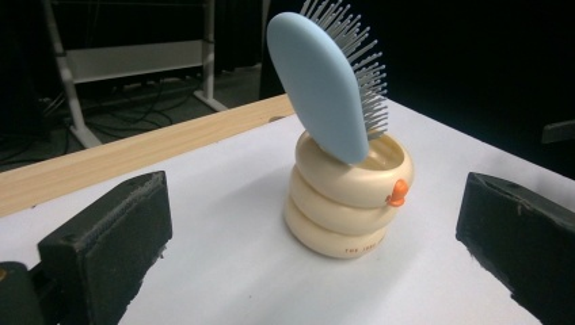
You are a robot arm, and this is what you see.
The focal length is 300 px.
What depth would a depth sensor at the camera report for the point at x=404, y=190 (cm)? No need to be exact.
About 22 centimeters from the camera.

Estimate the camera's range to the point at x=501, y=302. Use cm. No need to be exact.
26 centimeters.

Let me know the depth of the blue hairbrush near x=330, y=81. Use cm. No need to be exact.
It's about 15 centimeters away.

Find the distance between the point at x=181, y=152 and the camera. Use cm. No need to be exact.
Looks like 40 centimeters.

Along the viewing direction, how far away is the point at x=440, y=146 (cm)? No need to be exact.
49 centimeters from the camera.

